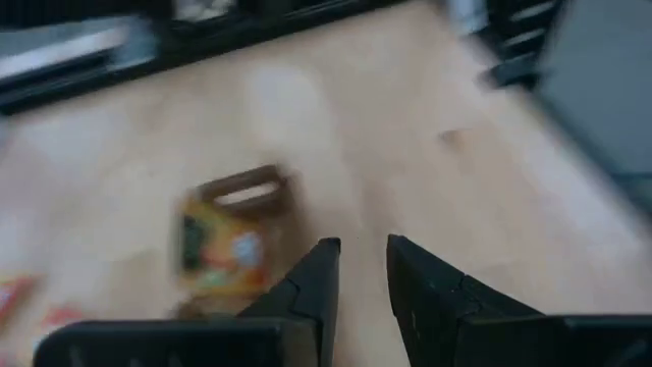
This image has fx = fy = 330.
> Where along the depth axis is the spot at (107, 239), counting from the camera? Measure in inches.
The spot at (107, 239) sits 11.9 inches from the camera.
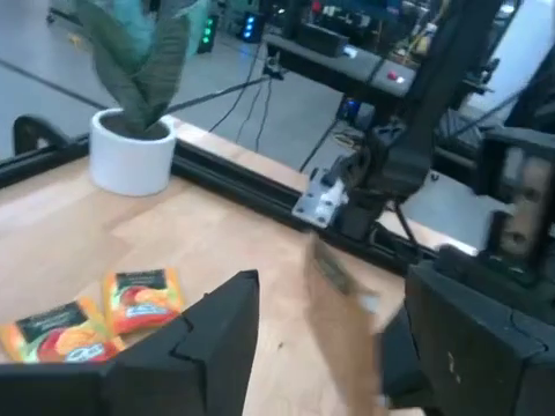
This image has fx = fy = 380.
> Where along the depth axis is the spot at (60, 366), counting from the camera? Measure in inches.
The spot at (60, 366) sits 1.4 inches from the camera.
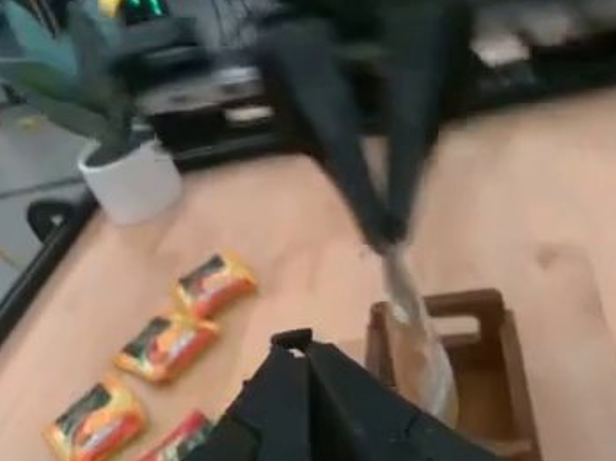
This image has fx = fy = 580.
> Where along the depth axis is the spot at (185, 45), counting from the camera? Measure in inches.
The spot at (185, 45) sits 8.2 inches from the camera.
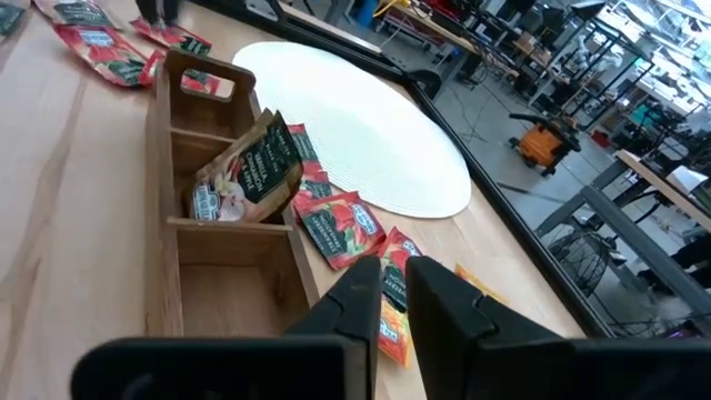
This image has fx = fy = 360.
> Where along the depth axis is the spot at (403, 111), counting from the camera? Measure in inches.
The spot at (403, 111) sits 23.9 inches from the camera.
